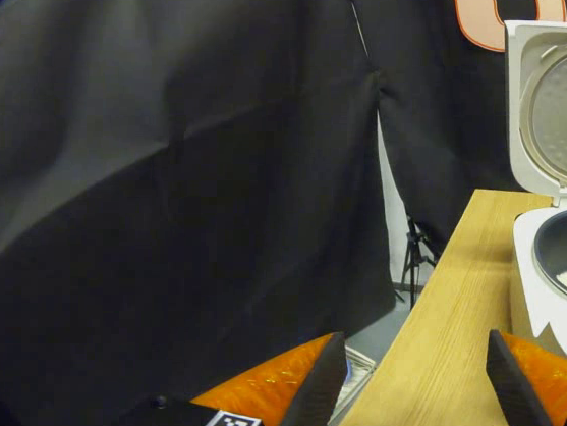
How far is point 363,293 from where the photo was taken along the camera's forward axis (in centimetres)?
108.0

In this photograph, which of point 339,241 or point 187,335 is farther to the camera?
point 339,241

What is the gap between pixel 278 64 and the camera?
2.066ft

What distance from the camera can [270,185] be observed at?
684mm

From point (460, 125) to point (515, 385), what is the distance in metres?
0.895

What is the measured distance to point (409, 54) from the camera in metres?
0.776

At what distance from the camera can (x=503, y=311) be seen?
369 mm

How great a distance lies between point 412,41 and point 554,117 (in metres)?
0.657

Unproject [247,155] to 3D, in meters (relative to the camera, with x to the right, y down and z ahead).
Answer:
(-0.074, -0.122, 0.625)

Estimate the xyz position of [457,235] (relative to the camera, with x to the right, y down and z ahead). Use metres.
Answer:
(0.346, 0.054, 0.585)

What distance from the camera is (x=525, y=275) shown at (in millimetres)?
236

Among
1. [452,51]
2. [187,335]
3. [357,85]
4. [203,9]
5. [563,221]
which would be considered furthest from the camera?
[357,85]

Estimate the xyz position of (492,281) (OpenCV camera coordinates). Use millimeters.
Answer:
(327, 132, 435)

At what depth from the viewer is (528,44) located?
0.214 meters

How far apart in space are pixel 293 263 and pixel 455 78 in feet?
2.297

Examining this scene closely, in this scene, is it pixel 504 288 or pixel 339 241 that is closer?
pixel 504 288

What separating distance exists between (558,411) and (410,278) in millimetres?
1314

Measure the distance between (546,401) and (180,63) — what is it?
59.1cm

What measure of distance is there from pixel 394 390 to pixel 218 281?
15.37 inches

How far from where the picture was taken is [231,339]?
25.26 inches

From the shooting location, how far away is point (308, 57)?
2.268ft

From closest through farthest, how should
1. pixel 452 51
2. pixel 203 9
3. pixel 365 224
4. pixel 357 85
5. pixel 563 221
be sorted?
pixel 563 221 → pixel 203 9 → pixel 452 51 → pixel 357 85 → pixel 365 224

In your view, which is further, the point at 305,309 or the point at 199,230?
the point at 305,309
